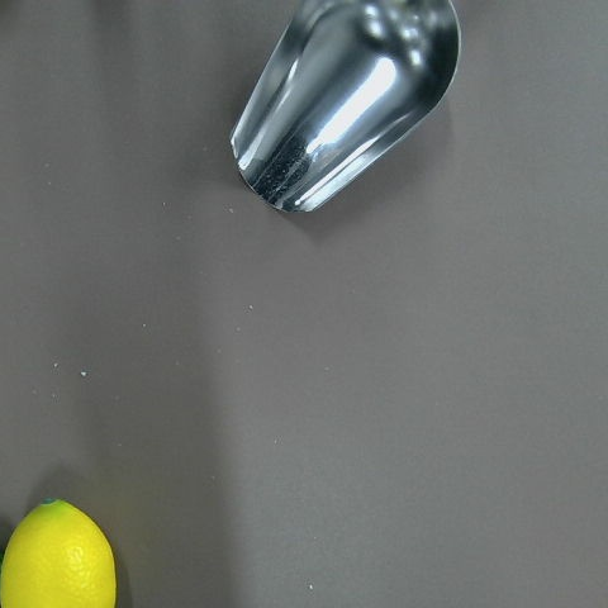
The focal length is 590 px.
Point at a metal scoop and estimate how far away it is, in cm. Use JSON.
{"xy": [345, 101], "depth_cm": 34.4}
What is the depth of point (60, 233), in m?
0.39
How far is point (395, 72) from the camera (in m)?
0.34
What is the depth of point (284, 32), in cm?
33.8
